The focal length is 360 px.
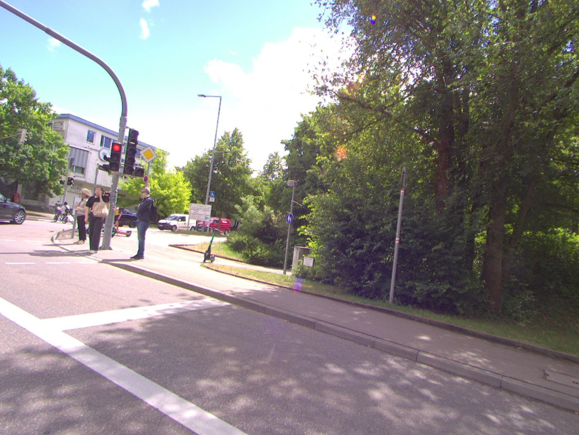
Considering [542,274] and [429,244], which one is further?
[542,274]

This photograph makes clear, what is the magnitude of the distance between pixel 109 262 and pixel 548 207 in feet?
37.4

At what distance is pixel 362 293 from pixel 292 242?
45.6ft

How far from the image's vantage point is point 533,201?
973 cm

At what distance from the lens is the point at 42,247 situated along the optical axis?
34.2ft

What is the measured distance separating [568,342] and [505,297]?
89.8 inches

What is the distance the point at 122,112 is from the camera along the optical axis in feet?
36.8

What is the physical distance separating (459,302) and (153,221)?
26.5ft

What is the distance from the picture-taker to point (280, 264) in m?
21.1

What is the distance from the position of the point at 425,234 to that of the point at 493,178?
2364 mm

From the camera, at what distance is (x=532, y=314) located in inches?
359

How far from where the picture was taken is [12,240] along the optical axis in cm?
1103

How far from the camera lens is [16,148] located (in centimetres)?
3058

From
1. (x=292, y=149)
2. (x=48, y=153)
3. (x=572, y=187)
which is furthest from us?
(x=48, y=153)

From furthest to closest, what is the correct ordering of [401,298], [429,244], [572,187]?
1. [572,187]
2. [401,298]
3. [429,244]

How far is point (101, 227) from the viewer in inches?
400

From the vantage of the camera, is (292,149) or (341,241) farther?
(292,149)

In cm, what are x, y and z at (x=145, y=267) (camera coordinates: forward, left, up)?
(848, 336, -112)

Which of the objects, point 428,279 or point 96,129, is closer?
point 428,279

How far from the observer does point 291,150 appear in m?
27.6

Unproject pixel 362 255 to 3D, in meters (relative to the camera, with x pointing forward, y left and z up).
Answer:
(8.58, -1.76, -0.88)

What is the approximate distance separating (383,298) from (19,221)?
54.1 ft

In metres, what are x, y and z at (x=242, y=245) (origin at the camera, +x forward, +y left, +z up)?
(20.62, 2.70, -1.58)
